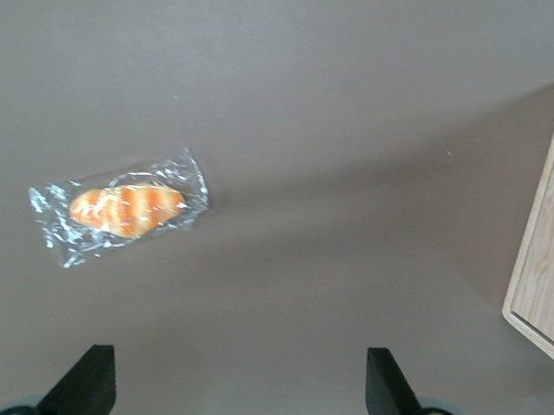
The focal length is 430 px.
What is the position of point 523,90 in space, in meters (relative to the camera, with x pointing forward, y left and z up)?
(0.545, -0.316, 0.150)

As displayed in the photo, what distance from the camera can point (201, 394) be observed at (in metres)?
0.601

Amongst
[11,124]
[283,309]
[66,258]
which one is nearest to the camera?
[11,124]

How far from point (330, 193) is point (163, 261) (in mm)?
232

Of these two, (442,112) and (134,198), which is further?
(442,112)

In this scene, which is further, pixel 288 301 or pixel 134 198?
pixel 288 301

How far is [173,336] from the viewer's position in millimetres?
575

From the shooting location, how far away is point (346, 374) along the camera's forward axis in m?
0.620

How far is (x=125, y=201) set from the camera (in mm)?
492

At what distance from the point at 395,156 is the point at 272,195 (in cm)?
16.6

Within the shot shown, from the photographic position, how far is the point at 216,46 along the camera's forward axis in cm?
49.5

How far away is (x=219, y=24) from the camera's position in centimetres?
48.9

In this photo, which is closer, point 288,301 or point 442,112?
point 442,112

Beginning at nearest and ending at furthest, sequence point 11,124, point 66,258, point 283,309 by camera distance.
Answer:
point 11,124
point 66,258
point 283,309

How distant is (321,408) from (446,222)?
323 mm

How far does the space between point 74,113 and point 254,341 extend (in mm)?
374

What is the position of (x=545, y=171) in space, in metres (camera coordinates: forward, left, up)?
(0.567, -0.356, 0.048)

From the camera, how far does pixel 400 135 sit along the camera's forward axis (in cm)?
54.3

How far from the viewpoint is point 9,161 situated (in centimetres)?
50.0

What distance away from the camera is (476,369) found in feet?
2.113

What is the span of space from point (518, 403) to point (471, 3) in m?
0.586

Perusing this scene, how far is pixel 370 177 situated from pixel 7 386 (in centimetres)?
55.6

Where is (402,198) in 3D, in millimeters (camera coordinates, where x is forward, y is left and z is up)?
(563, -165, 12)
